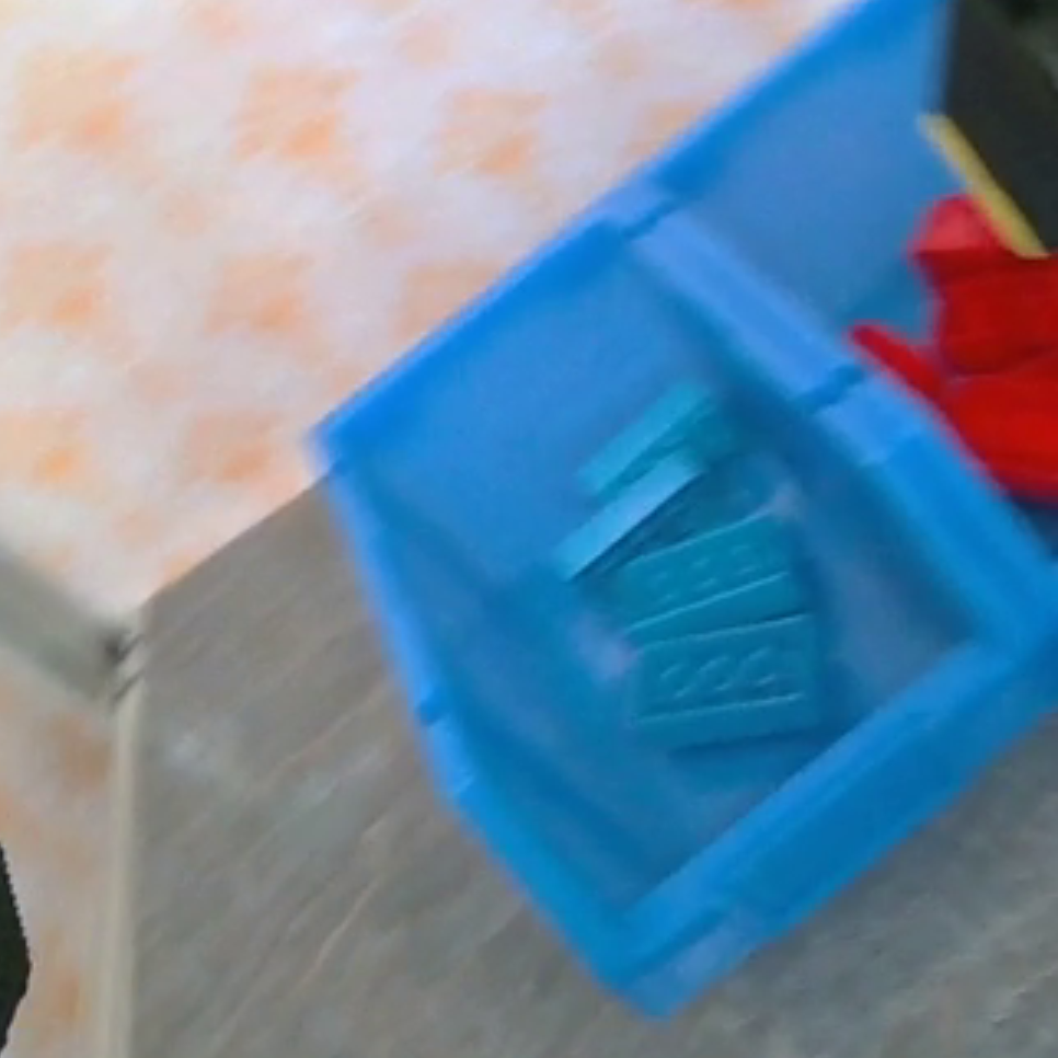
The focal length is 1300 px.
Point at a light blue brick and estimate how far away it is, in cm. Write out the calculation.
Pixel: (744, 685)
Edge pixels: (717, 632), (733, 740)
Apparent size = √((733 - 717)² + (740 - 632)²) = 109 px
Real size ≈ 3.7 cm
Distance = focal length · real size / apparent size = 1300 · 3.7 / 109 = 44.1 cm
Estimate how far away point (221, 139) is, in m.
0.602
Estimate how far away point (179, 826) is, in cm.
56.9
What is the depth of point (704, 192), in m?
0.501
